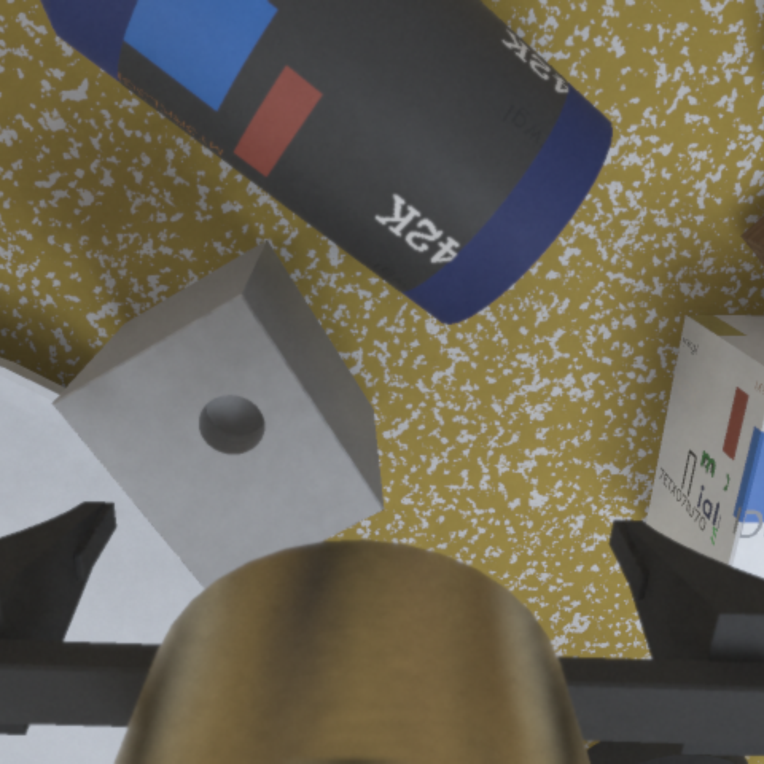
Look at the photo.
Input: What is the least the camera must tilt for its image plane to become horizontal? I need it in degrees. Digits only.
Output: 22
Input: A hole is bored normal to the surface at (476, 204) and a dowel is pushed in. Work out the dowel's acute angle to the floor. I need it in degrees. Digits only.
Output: 86
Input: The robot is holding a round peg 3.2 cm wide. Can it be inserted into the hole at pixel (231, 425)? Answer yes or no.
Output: No.
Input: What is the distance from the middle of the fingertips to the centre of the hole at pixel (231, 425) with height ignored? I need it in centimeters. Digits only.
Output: 3.3
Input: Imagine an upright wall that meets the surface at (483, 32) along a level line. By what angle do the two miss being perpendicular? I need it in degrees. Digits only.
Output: 51
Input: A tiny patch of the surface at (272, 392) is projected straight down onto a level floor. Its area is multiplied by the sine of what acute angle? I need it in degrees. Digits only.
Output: 90
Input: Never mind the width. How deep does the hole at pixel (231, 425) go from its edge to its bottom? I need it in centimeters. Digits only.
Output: 1.1
